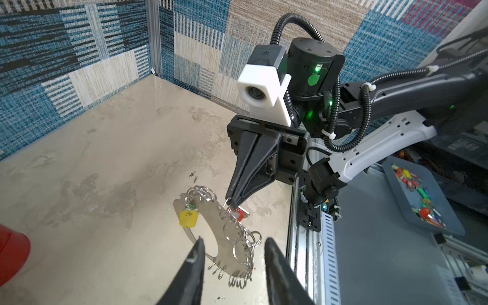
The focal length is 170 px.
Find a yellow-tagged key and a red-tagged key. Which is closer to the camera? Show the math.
Yellow-tagged key: pixel (188, 218), depth: about 21.7 cm
Red-tagged key: pixel (241, 213), depth: about 18.7 cm
Depths: 18.7 < 21.7
Closer to the camera: red-tagged key
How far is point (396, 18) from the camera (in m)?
0.475
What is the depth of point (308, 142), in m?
0.197
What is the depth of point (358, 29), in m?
0.512
